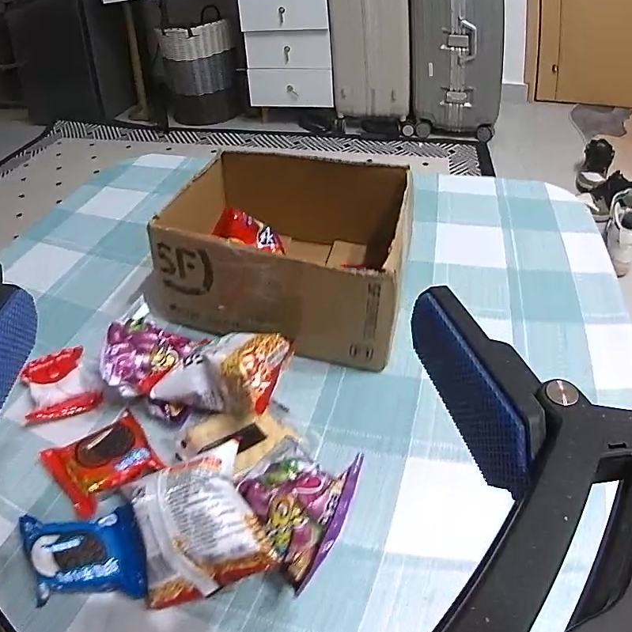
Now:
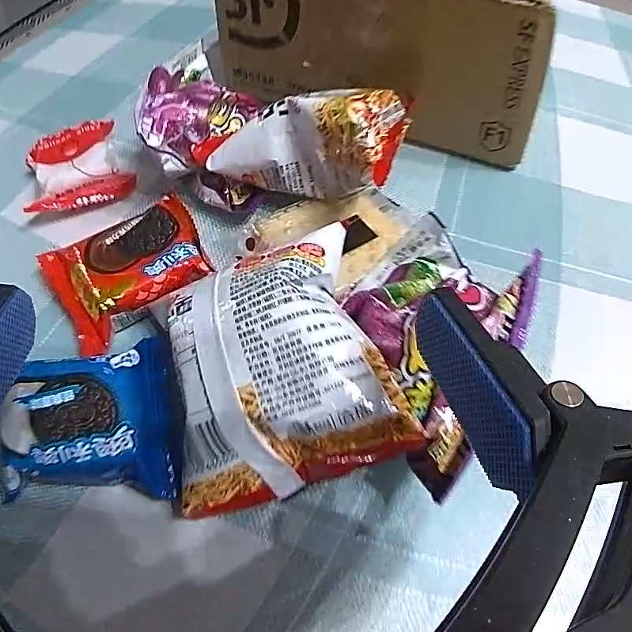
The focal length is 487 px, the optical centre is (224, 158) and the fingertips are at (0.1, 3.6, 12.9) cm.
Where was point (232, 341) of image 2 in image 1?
[168, 513]
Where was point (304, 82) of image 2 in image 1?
[219, 318]
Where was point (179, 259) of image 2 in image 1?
[136, 459]
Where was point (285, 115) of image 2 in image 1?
[201, 363]
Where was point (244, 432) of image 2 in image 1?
[179, 560]
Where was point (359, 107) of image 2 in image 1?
[249, 360]
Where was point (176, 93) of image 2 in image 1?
[127, 343]
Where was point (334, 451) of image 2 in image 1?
[231, 568]
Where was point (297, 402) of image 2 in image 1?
[205, 544]
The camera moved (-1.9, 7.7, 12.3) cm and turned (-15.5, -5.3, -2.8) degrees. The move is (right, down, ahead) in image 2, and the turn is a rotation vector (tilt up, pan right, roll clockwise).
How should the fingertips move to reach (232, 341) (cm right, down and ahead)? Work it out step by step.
In image 1: (168, 513)
Lens distortion: too large to triangulate
Depth: about 14.8 cm
Right of the camera: about 0.3 cm
Down from the camera: about 5.8 cm
From the fingertips = (right, down, depth) - fingertips = (0.3, 5.8, 14.8) - (0.1, 3.6, 12.9) = (0.2, 2.2, 1.9) cm
Would closing now pinch that exact spot? no
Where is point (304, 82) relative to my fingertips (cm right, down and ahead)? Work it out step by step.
In image 1: (219, 318)
Lens distortion: too large to triangulate
Depth: about 31.5 cm
Right of the camera: about 5.3 cm
Down from the camera: about -5.0 cm
From the fingertips = (right, down, depth) - fingertips = (5.3, -5.0, 31.5) - (0.1, 3.6, 12.9) = (5.2, -8.6, 18.6) cm
Would closing now pinch that exact spot? no
